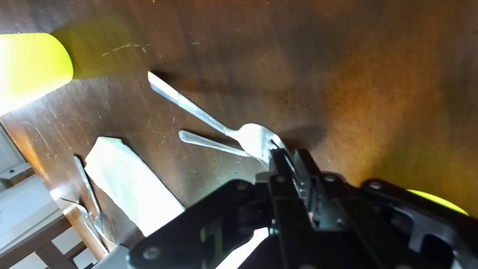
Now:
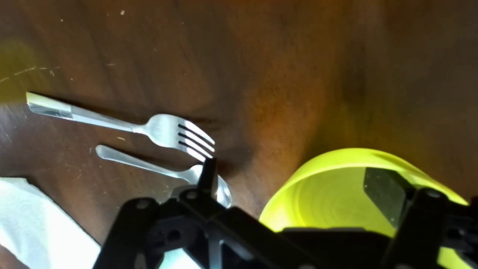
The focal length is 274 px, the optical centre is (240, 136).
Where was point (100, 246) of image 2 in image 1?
[180, 204]
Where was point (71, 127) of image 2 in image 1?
[158, 99]
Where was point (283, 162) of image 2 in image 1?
[359, 147]
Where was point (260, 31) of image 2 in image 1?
[350, 11]
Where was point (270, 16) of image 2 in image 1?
out of view
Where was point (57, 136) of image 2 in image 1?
[146, 106]
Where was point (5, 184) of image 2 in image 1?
[105, 142]
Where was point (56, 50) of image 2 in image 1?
[148, 29]
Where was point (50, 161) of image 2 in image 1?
[140, 127]
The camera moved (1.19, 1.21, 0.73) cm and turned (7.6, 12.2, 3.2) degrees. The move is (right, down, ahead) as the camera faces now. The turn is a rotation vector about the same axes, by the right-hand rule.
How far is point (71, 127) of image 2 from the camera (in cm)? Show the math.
Match in image 1: (158, 99)
Lens distortion: small
Without the rotation = (158, 99) rotated by (-7.6, -12.2, -3.2) degrees = (89, 141)
Shift in x = 89 - 71 = 18 px
Pixels from centre = 89 - 240 = -151 px
Depth = (focal length * move right - pixels from centre * move ahead) / shift = (274 * 1.19 - (-151) * 0.73) / 18 = (326.06 - (-110.23)) / 18 = 436.29 / 18 = 24.2 cm
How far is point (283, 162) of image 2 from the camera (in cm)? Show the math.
Match in image 1: (359, 147)
Lens distortion: small
Without the rotation = (359, 147) rotated by (-7.6, -12.2, -3.2) degrees = (297, 177)
Shift in y = 177 - 162 = 15 px
Pixels from centre = 177 - 136 = 41 px
Depth = (focal length * move down - pixels from centre * move ahead) / shift = (274 * 1.21 - 41 * 0.73) / 15 = (331.54 - 29.93) / 15 = 301.61 / 15 = 20.1 cm
